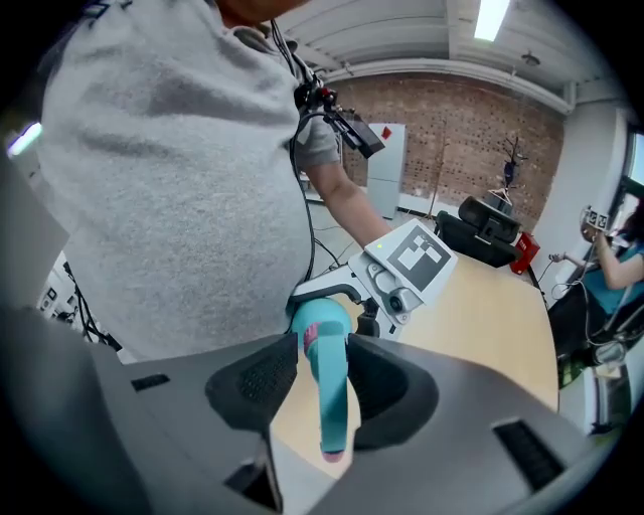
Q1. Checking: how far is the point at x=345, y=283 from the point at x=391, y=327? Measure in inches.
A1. 3.1 inches.

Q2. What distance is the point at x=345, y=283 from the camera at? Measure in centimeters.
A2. 18.9 centimeters.

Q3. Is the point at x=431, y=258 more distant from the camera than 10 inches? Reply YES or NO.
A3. NO.

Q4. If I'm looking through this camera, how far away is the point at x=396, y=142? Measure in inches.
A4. 69.1 inches.

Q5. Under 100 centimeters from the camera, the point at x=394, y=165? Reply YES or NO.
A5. NO.

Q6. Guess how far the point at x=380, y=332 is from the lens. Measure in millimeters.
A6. 166 millimeters.

